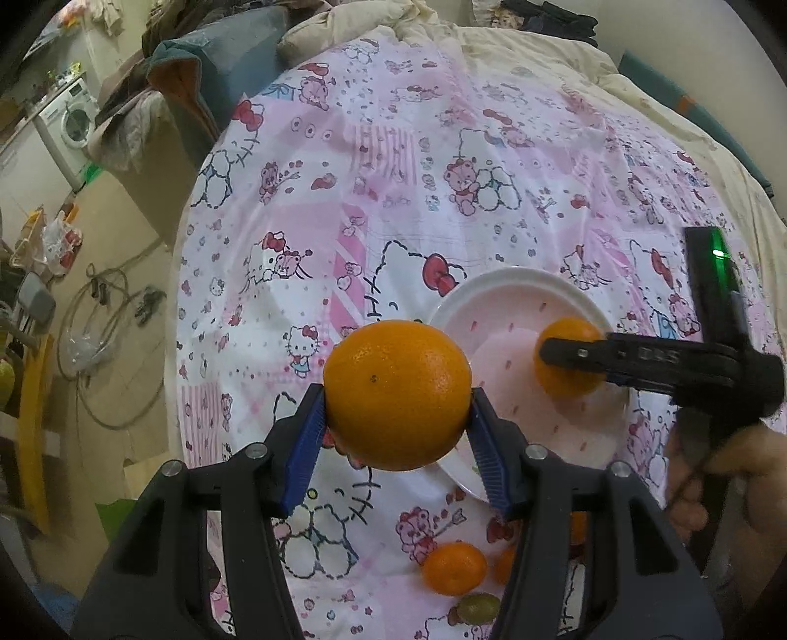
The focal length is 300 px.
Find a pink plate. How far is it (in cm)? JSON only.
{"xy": [496, 316], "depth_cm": 25.4}
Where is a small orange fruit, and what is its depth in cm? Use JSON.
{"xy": [397, 381], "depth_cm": 10.3}
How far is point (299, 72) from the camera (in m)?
0.295
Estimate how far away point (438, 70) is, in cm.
38.8
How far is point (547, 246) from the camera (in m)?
0.292
